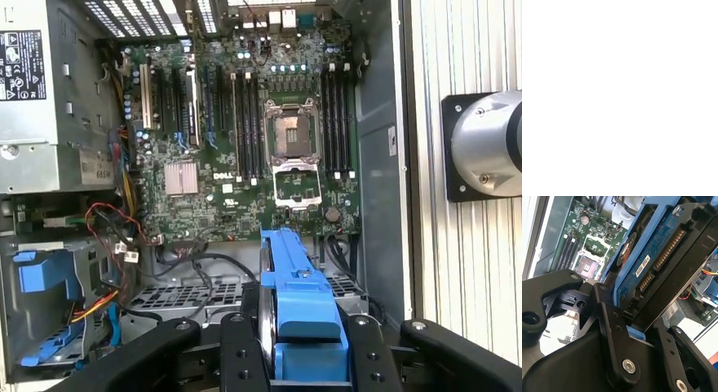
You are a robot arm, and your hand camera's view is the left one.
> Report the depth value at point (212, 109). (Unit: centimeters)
45.1 cm
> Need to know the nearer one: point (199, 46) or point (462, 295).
point (199, 46)
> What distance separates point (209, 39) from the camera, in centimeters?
45.0 cm
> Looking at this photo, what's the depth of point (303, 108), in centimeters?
45.3 cm
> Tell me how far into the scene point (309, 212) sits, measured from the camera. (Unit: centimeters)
46.5 cm
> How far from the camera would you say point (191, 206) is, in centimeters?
45.8 cm
